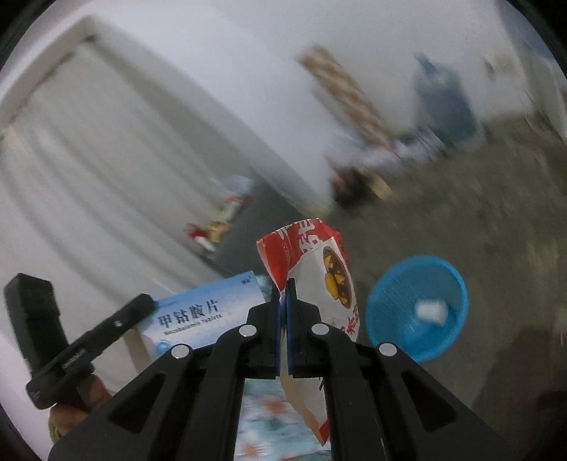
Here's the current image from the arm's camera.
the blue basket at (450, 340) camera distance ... 11.4 inches
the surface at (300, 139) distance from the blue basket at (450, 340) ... 49.5 inches
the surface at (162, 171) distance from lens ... 47.4 inches
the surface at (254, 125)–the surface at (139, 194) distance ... 31.6 inches
